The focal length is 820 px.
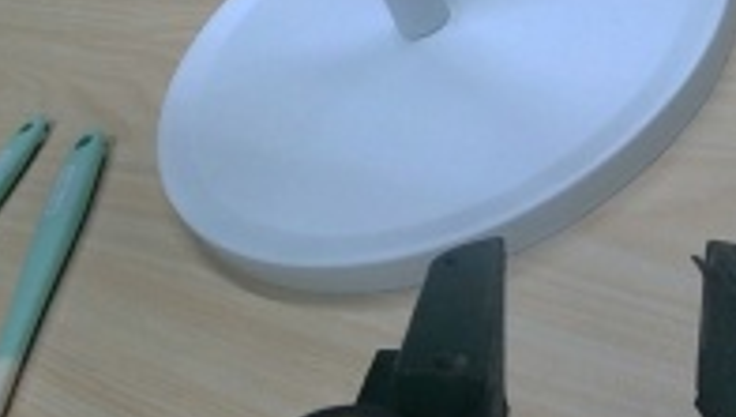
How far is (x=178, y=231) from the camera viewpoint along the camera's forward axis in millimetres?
293

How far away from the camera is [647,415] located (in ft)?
0.56

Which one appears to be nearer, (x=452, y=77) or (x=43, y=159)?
(x=452, y=77)

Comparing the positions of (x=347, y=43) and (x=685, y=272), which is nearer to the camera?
(x=685, y=272)

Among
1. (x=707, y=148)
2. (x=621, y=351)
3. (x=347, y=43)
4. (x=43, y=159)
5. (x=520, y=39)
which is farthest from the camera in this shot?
(x=43, y=159)

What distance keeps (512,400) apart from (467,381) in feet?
0.41

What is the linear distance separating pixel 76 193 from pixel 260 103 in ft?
0.25

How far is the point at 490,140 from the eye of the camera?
0.24 m

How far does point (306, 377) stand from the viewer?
0.23m

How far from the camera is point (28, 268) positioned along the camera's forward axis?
0.30m

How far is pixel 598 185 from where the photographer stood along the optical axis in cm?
21.2

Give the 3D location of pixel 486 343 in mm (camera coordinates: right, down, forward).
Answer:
(12, 13, 80)

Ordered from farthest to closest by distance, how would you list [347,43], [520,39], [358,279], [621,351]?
[347,43] > [520,39] > [358,279] > [621,351]

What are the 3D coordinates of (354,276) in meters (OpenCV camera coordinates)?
(-0.003, 0.019, 0.231)

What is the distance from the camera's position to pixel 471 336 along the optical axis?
0.08m

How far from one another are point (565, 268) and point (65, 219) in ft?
0.62

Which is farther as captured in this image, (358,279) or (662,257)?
(358,279)

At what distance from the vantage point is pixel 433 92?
262 mm

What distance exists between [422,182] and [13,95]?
0.25 metres

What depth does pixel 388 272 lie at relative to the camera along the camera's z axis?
0.23 meters

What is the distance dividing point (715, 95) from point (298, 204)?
127 mm

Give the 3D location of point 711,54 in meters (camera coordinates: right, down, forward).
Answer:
(0.096, -0.044, 0.219)

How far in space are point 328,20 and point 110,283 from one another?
12.0 cm
